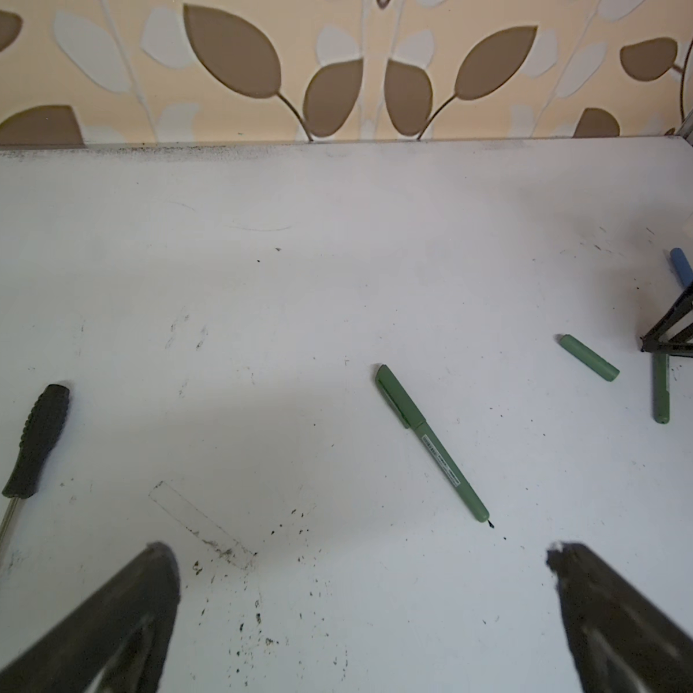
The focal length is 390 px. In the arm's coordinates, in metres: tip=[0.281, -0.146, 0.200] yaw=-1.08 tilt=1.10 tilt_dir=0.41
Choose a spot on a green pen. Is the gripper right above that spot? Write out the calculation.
Green pen: at (391, 388)
Where the gripper would land: (319, 617)
Offset right in the image ~ 0.047 m
Offset up in the image ~ 0.150 m
Image right, in the arm's axes = (cos(yaw), sin(yaw)) = (cos(-1.08), sin(-1.08)) = (0.471, -0.882)
Image up, in the arm's axes = (-sin(yaw), cos(yaw)) = (0.882, 0.471)
Move = offset right * image right + offset up * image up = 0.047 * (0.471, -0.882) + 0.150 * (0.882, 0.471) = (0.154, 0.029) m
Target = tip + move = (0.281, -0.146) + (0.154, 0.029) = (0.435, -0.117) m
Length of the move = sqrt(0.154**2 + 0.029**2) = 0.157 m
Lined up (within 0.02 m)? 0.157 >= 0.02, so no
